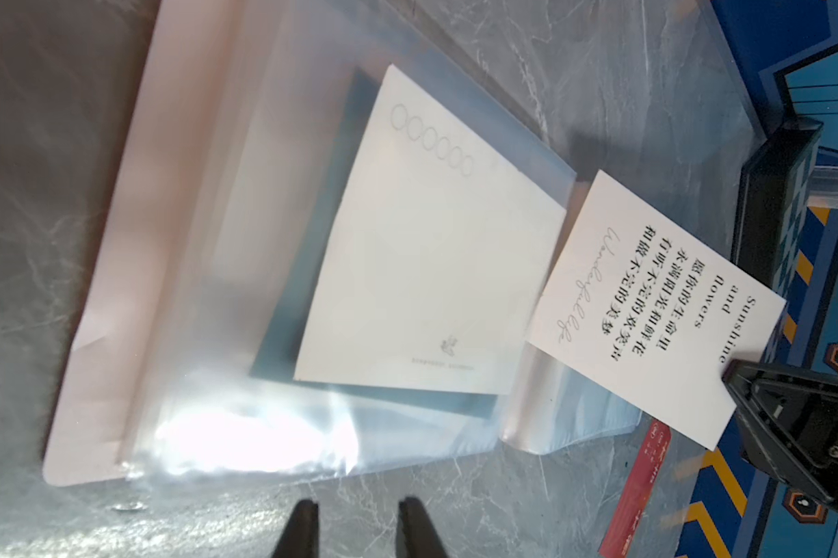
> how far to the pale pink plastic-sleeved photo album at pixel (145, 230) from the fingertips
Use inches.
3.5
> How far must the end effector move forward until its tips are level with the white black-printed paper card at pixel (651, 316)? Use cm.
15.3
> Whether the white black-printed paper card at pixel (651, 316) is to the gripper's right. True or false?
True
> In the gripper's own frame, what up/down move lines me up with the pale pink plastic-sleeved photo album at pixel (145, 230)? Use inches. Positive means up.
1.5
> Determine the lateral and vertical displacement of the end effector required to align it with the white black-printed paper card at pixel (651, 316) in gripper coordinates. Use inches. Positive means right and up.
[6.4, -2.0]
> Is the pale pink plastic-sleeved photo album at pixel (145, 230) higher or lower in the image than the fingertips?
Higher
